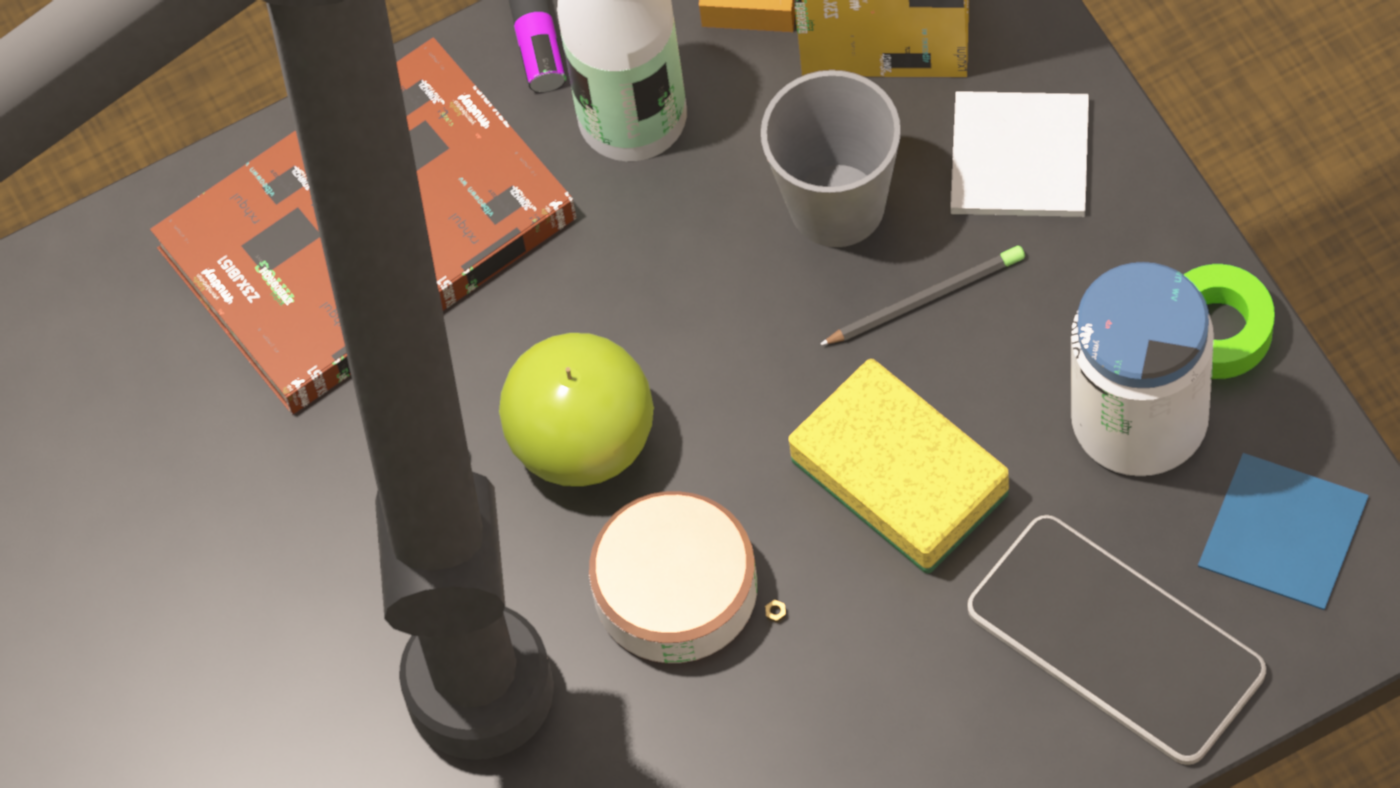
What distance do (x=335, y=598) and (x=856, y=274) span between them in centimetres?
32.9

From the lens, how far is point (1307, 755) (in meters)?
3.28

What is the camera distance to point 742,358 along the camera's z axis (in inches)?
98.56

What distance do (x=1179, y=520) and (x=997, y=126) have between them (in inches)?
9.84

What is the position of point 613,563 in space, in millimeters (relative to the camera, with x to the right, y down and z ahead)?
(-44, 87, 2417)

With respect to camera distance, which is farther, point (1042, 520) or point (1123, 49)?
point (1123, 49)

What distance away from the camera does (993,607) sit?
2.42m

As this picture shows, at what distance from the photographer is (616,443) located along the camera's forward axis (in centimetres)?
242.7

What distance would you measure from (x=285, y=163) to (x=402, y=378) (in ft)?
1.70

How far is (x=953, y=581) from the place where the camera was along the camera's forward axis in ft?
8.00

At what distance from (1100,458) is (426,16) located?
126.3 centimetres

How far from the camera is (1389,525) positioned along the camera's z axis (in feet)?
7.99

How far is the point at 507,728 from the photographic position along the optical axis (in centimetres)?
238.5

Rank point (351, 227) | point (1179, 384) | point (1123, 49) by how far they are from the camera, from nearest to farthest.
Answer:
point (351, 227) → point (1179, 384) → point (1123, 49)

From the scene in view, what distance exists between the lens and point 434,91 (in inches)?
100.91

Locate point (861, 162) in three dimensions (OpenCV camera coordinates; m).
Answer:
(0.087, -0.125, 2.537)

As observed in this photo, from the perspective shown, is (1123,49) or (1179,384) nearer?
(1179,384)
